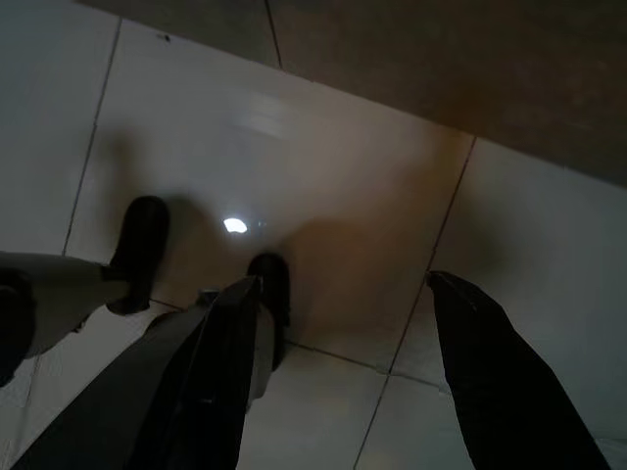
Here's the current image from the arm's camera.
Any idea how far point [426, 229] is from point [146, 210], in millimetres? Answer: 436 millimetres
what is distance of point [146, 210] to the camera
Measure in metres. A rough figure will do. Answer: 0.60 metres
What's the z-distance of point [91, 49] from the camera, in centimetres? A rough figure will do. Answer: 62 centimetres
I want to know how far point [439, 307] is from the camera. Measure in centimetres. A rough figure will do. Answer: 11 centimetres
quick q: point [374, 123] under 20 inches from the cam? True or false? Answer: False
